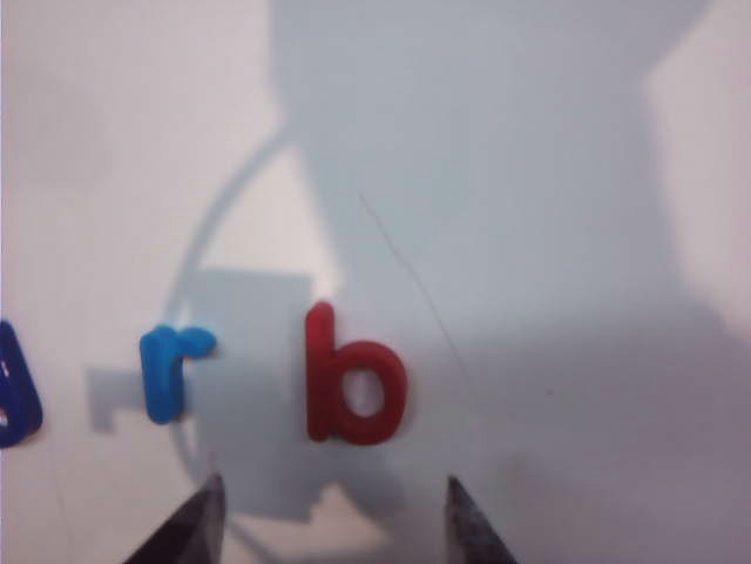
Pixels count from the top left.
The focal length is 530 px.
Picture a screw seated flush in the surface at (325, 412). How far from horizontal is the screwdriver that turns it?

83°.

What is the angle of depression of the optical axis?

74°.

